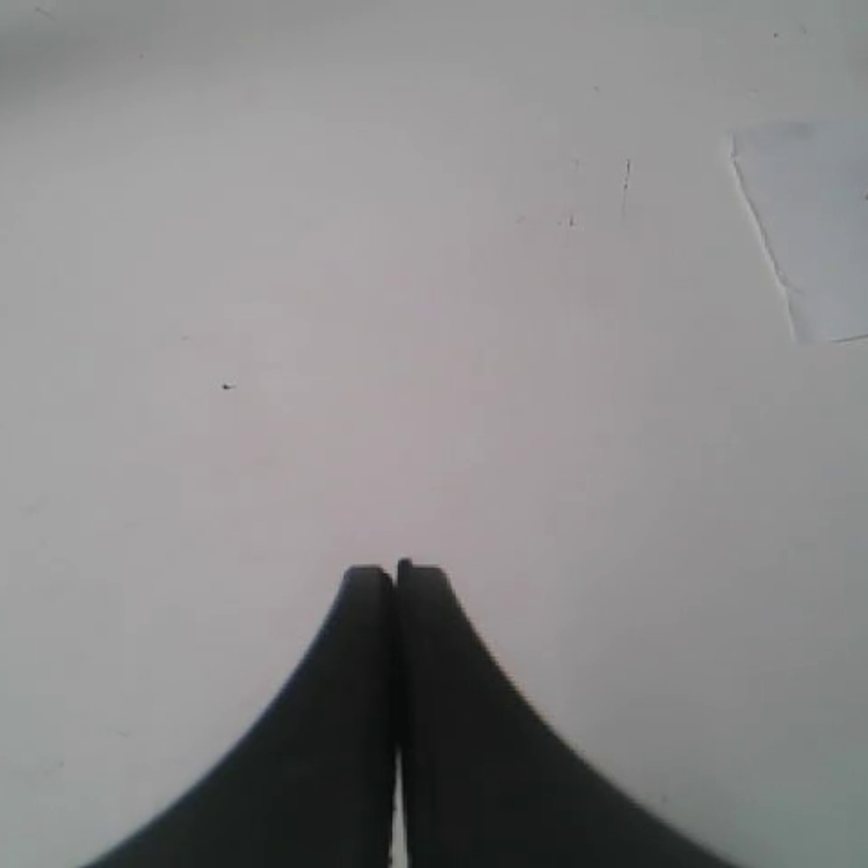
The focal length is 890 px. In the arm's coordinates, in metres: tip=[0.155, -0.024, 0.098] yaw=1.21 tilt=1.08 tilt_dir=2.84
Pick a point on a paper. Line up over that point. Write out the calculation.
Paper: at (863, 225)
Going straight down, the gripper lands: below the image
Gap right in the image: about 0.174 m
Gap up in the image: about 0.224 m
Image right, in the arm's axes = (cos(yaw), sin(yaw)) = (cos(1.21), sin(1.21)) = (0.353, 0.936)
Image up, in the arm's axes = (-sin(yaw), cos(yaw)) = (-0.936, 0.353)
Move = gap right * image right + gap up * image up = 0.174 * (0.353, 0.936) + 0.224 * (-0.936, 0.353) = (-0.148, 0.242) m
Target = tip + move = (0.155, -0.024) + (-0.148, 0.242) = (0.007, 0.218) m
Length of the move = sqrt((-0.148)^2 + 0.242^2) = 0.284 m
Already lined up (within 0.02 m)? 0.284 >= 0.02, so no
